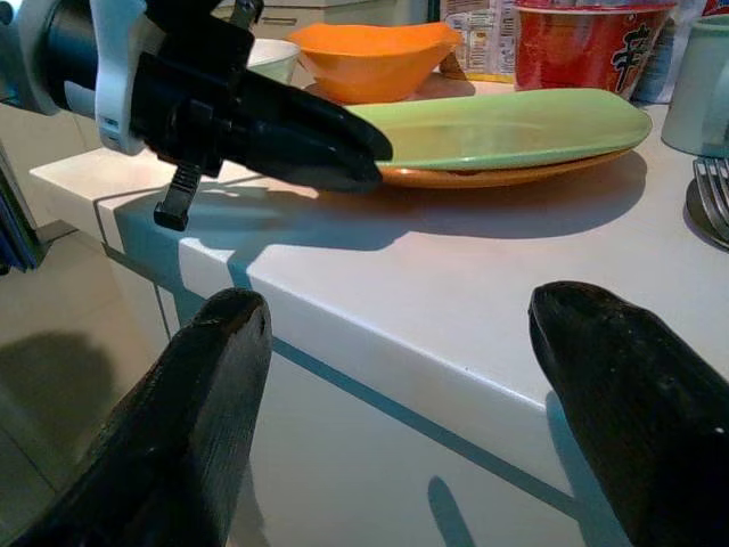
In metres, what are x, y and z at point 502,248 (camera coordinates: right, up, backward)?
(0.072, 0.009, -0.227)

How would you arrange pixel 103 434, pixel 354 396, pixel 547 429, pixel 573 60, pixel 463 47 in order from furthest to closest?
pixel 463 47 → pixel 573 60 → pixel 354 396 → pixel 547 429 → pixel 103 434

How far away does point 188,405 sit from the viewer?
6.0 cm

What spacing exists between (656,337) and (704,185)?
229mm

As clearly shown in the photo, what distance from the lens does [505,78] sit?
532 mm

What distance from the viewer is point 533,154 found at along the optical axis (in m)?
0.216

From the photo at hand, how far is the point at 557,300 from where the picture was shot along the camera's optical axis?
0.091m

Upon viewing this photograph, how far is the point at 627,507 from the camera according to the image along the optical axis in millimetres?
69

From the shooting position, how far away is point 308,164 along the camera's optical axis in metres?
0.194

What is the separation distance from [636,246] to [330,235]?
0.154 meters

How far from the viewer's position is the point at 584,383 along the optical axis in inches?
3.13

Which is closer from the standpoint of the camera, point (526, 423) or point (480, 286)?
point (526, 423)

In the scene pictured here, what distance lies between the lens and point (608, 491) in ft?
0.242

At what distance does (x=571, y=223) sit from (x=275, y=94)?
165 mm

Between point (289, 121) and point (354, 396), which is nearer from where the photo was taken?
point (289, 121)

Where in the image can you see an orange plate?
(490, 176)

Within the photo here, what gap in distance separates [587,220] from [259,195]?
7.70 inches

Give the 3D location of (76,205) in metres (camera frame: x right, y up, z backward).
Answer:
(-0.202, 0.044, -0.332)
